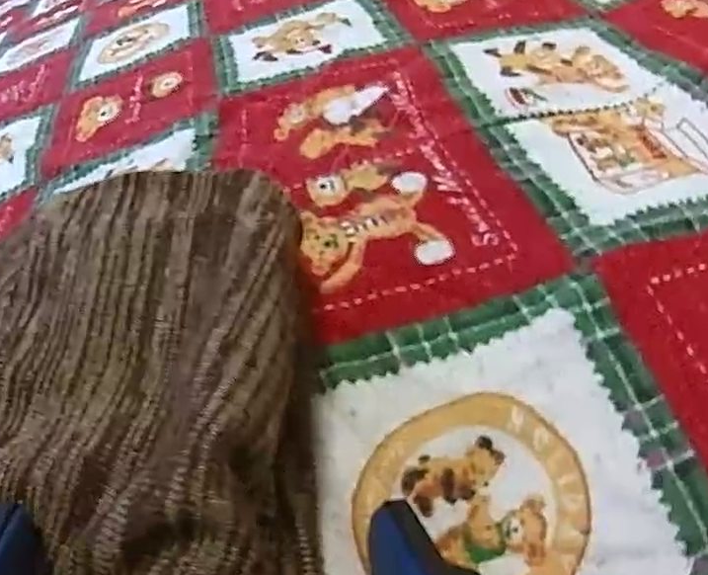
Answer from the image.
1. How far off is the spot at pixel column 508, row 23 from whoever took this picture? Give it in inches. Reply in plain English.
Its depth is about 10.3 in.
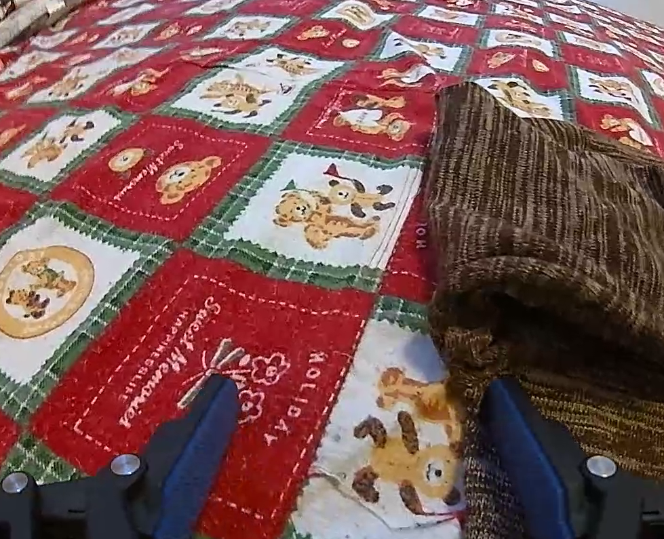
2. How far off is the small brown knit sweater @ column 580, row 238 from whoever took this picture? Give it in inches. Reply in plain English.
Its depth is about 5.3 in.
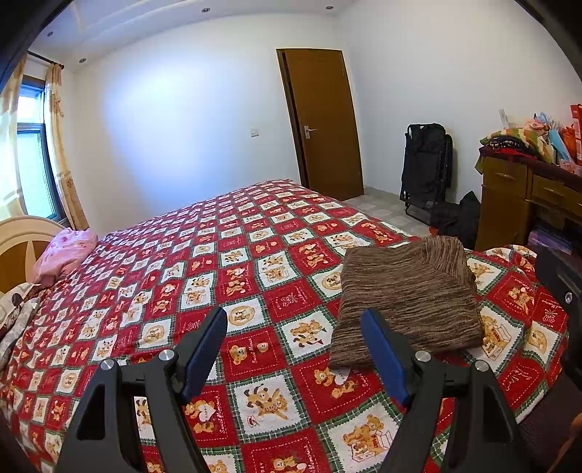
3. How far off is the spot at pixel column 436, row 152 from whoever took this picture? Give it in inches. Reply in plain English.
Its depth is about 57.3 in.
